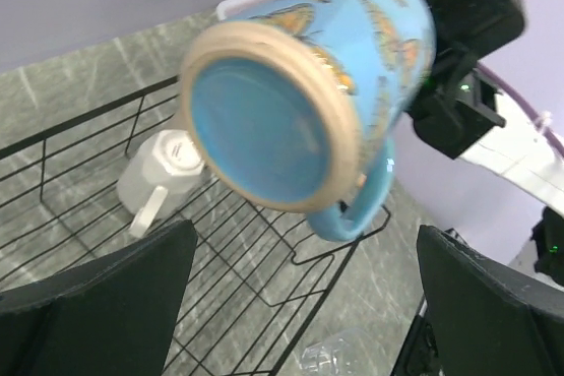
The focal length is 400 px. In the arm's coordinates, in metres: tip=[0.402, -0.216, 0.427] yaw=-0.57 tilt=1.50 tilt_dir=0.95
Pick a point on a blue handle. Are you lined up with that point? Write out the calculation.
Blue handle: pixel (332, 225)
Going straight down, the gripper lands at: (102, 375)
Error right in the picture ≈ 0.032 m
Error up in the picture ≈ 0.025 m
Picture right, in the arm's axes = (cos(yaw), sin(yaw)) = (cos(-0.57), sin(-0.57)) = (0.842, -0.540)
Picture up, in the arm's axes = (-sin(yaw), cos(yaw)) = (0.540, 0.842)
Move = error right × picture right + error up × picture up = 0.032 × (0.842, -0.540) + 0.025 × (0.540, 0.842) = (0.040, 0.004) m
New position = tip + move = (0.402, -0.216) + (0.040, 0.004) = (0.442, -0.212) m
Distance to move = √(0.040² + 0.004²) = 0.040 m
Lined up (within 0.02 m)? 0.040 ≥ 0.02, so no
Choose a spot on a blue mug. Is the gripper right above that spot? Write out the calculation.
Blue mug: pixel (296, 85)
Going straight down, the gripper lands at: (102, 375)
Error right in the picture ≈ -0.026 m (measured parallel to the ground, though from here the point appears right of the landing spot)
Error up in the picture ≈ 0.032 m
Picture right, in the arm's axes = (cos(yaw), sin(yaw)) = (cos(-0.57), sin(-0.57)) = (0.842, -0.540)
Picture up, in the arm's axes = (-sin(yaw), cos(yaw)) = (0.540, 0.842)
Move = error right × picture right + error up × picture up = -0.026 × (0.842, -0.540) + 0.032 × (0.540, 0.842) = (-0.005, 0.041) m
New position = tip + move = (0.402, -0.216) + (-0.005, 0.041) = (0.397, -0.175) m
Distance to move = √((-0.005)² + 0.041²) = 0.041 m
Lined up (within 0.02 m)? 0.041 ≥ 0.02, so no
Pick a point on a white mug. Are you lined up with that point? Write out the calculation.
White mug: pixel (163, 174)
Going straight down, the gripper lands at: (102, 375)
Error right in the picture ≈ -0.016 m (measured parallel to the ground, though from here the point appears right of the landing spot)
Error up in the picture ≈ 0.183 m
Picture right, in the arm's axes = (cos(yaw), sin(yaw)) = (cos(-0.57), sin(-0.57)) = (0.842, -0.540)
Picture up, in the arm's axes = (-sin(yaw), cos(yaw)) = (0.540, 0.842)
Move = error right × picture right + error up × picture up = -0.016 × (0.842, -0.540) + 0.183 × (0.540, 0.842) = (0.085, 0.163) m
New position = tip + move = (0.402, -0.216) + (0.085, 0.163) = (0.487, -0.053) m
Distance to move = √(0.085² + 0.163²) = 0.184 m
Lined up (within 0.02 m)? 0.184 ≥ 0.02, so no
